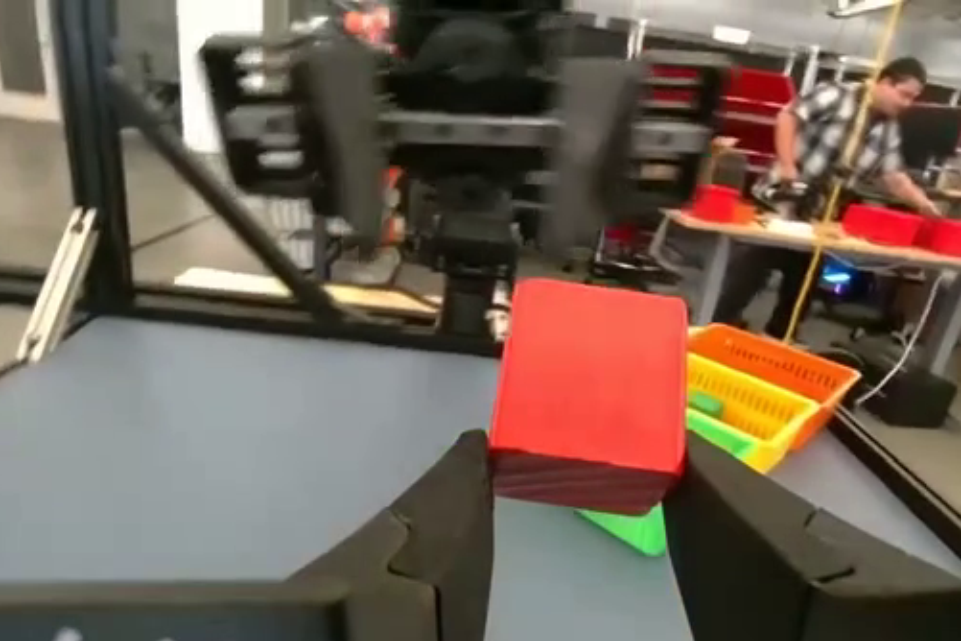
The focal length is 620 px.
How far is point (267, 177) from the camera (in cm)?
22.5
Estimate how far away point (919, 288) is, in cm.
331.2
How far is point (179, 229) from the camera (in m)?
3.426
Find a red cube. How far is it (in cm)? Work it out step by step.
Location: (591, 392)
Opposite edges: (578, 506), (608, 288)
Size in the image = √((608 - 578)² + (506 - 288)²) = 220 px
Actual size ≈ 3.7 cm
Distance from the camera = focal length · actual size / size in the image = 620 · 3.7 / 220 = 10.4 cm
